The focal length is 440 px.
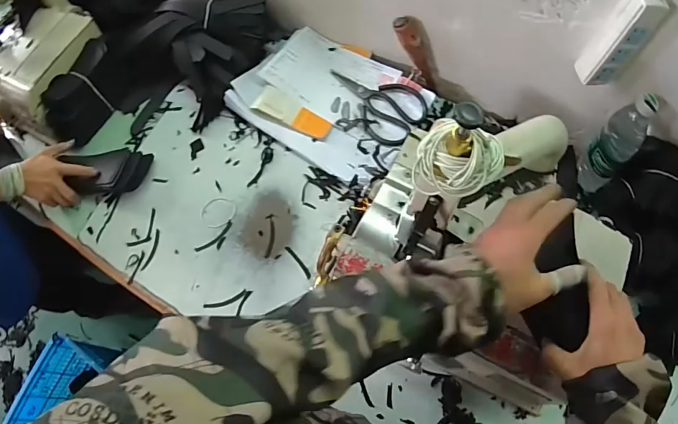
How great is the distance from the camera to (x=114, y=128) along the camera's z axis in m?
0.772

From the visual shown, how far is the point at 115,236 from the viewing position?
0.671 metres

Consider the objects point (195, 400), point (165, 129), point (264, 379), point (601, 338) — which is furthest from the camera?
point (165, 129)

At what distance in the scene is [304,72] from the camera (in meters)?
0.748

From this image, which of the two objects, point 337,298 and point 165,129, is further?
point 165,129

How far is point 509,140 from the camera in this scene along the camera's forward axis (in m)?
0.416

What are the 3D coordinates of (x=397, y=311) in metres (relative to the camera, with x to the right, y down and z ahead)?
(0.047, 0.077, 0.335)

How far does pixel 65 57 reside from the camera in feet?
2.227

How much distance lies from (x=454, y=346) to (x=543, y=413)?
1.145 feet

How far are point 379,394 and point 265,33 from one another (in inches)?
24.60

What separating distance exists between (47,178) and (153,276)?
270 millimetres

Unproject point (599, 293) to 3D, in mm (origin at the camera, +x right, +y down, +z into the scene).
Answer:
(244, 75, 354)

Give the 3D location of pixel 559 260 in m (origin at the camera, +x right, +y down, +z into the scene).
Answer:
(0.212, 0.045, 0.382)

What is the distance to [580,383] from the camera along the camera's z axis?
325mm

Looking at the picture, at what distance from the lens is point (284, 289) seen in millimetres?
630

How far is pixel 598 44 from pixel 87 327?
168.6 cm

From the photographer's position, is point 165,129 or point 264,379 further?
point 165,129

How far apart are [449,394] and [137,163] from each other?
1.998 ft

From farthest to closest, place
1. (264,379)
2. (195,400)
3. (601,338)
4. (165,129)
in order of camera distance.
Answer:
(165,129) → (601,338) → (264,379) → (195,400)

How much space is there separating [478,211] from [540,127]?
0.424 feet

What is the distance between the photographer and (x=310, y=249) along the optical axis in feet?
2.154

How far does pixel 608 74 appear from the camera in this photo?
1.617 ft

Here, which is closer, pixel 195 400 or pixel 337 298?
pixel 195 400
